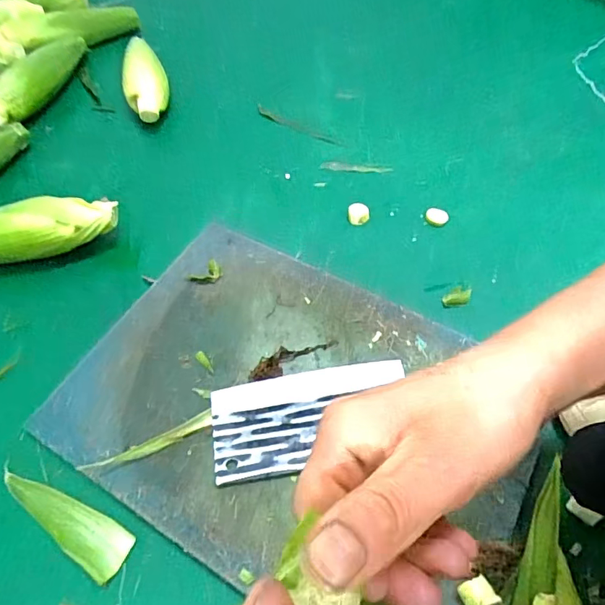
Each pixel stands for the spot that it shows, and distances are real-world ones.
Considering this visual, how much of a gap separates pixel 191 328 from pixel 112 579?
0.791ft

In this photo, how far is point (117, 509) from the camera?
1.400 ft

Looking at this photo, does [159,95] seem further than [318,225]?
Yes

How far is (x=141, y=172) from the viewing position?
70.1cm

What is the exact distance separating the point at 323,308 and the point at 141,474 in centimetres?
24.7

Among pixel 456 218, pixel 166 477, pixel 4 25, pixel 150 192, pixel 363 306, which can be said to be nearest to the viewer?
pixel 166 477

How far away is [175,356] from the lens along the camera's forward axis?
0.501 metres

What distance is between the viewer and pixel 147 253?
0.621 metres

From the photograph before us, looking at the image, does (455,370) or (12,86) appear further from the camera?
(12,86)

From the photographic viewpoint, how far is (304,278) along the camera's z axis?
0.553 meters

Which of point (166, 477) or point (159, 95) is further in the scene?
point (159, 95)

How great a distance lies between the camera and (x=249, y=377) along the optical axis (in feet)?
1.573

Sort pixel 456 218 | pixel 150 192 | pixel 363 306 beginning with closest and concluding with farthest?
1. pixel 363 306
2. pixel 456 218
3. pixel 150 192

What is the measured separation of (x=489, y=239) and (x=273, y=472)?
0.392m

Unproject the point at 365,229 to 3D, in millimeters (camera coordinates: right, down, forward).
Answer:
(81, -94, 612)

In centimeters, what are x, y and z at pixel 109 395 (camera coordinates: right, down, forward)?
(-19.5, 9.4, 48.2)

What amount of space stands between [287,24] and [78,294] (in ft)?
3.077

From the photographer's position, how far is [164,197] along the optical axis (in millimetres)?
677

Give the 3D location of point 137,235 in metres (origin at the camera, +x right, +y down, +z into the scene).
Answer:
(-0.218, -0.088, 0.626)

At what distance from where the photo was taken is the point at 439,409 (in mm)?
171

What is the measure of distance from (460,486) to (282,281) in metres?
0.408

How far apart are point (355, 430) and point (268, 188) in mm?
529

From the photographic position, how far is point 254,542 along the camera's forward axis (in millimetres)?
398
